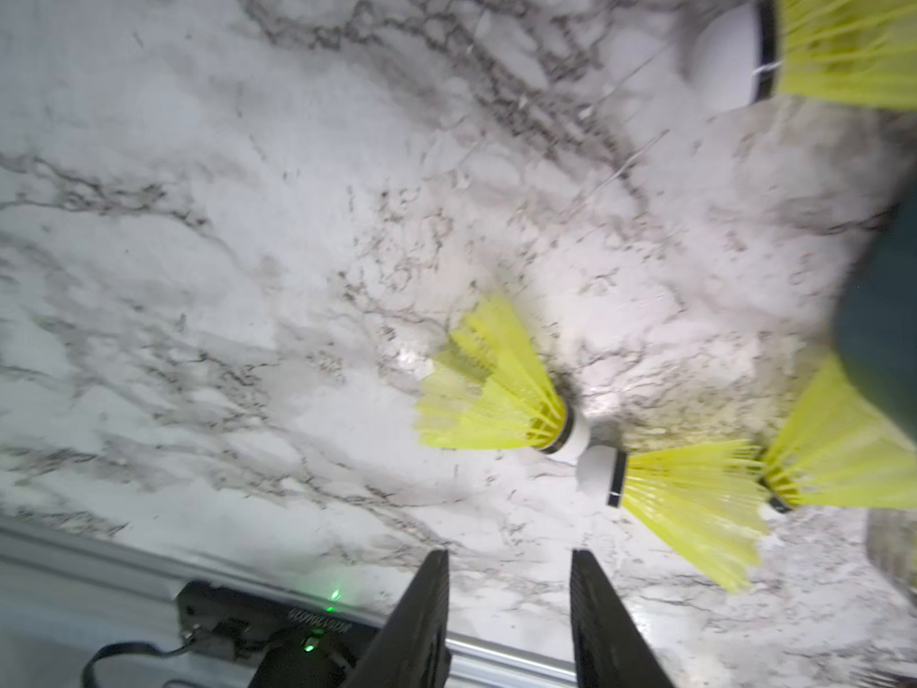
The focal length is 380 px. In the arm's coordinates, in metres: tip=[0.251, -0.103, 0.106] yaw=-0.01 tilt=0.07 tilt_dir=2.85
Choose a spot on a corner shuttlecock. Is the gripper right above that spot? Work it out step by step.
Corner shuttlecock: pixel (489, 405)
Where the gripper would land: (513, 405)
Offset right in the image: about -0.009 m
Offset up in the image: about 0.001 m
Image right, in the arm's axes = (cos(yaw), sin(yaw)) = (cos(-0.01), sin(-0.01)) = (1.000, -0.010)
Image up, in the arm's axes = (-sin(yaw), cos(yaw)) = (0.010, 1.000)
Move = offset right * image right + offset up * image up = -0.009 * (1.000, -0.010) + 0.001 * (0.010, 1.000) = (-0.009, 0.001) m
Target = tip + move = (0.251, -0.103) + (-0.009, 0.001) = (0.242, -0.102) m
Length of the move = sqrt((-0.009)^2 + 0.001^2) = 0.009 m
Lined up (within 0.02 m)? 0.009 < 0.02, so yes
